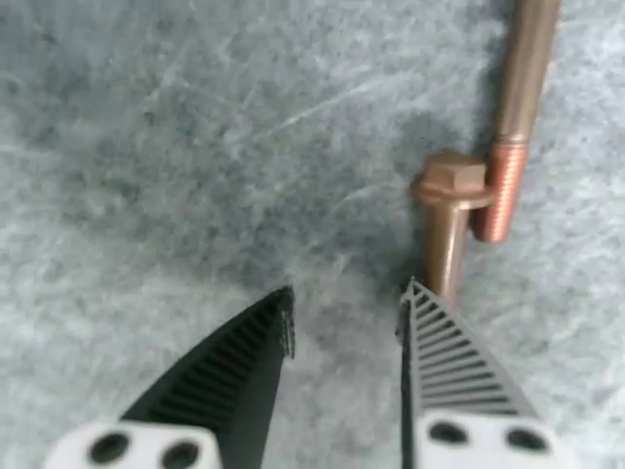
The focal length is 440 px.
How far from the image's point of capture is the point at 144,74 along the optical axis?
0.109 metres

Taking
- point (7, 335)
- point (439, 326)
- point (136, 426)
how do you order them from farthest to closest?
1. point (7, 335)
2. point (439, 326)
3. point (136, 426)

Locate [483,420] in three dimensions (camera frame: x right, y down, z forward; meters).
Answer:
(0.029, 0.032, 0.075)

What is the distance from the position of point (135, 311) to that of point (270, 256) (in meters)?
0.042

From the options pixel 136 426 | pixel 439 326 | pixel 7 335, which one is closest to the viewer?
pixel 136 426

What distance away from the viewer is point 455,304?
0.134 meters

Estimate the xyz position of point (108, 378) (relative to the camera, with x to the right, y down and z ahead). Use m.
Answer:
(-0.061, 0.043, 0.133)

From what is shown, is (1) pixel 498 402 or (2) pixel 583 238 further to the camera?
(2) pixel 583 238

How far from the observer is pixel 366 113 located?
0.116 m

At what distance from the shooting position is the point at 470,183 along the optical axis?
0.114 meters

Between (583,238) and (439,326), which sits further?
(583,238)

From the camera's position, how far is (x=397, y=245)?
127 mm

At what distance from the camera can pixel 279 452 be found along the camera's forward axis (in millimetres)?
146

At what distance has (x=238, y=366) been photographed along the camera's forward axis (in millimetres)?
96

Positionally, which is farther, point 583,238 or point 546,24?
point 583,238

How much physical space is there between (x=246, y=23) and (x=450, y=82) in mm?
54

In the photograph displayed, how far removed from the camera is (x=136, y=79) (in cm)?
10.9

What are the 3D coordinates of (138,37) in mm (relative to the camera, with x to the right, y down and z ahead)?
(-42, -47, 106)

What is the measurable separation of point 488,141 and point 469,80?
17mm

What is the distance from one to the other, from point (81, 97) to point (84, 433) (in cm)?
7.8

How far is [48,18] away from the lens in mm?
103

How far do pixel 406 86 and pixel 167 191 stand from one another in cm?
6.9
